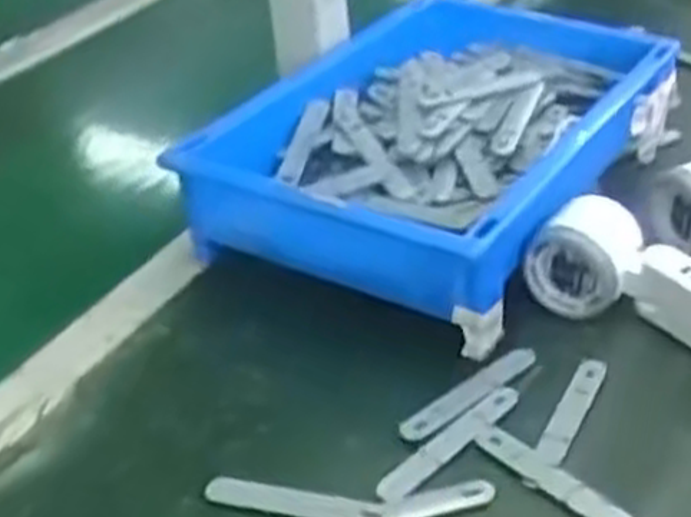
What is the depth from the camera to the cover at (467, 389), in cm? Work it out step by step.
Edge pixels: (401, 438), (534, 351)
Actual size across the view ≈ 8.6 cm
Size in pixels = √((534 - 401)² + (438 - 351)²) = 159 px
Focal length ≈ 1090 px
Depth = focal length · actual size / size in pixels = 1090 · 8.6 / 159 = 59.0 cm
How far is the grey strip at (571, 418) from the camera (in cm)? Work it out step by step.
Edge pixels: (599, 360), (546, 462)
Actual size across the view ≈ 6.0 cm
Size in pixels = √((599 - 546)² + (462 - 360)²) = 115 px
Depth = focal length · actual size / size in pixels = 1090 · 6.0 / 115 = 56.9 cm
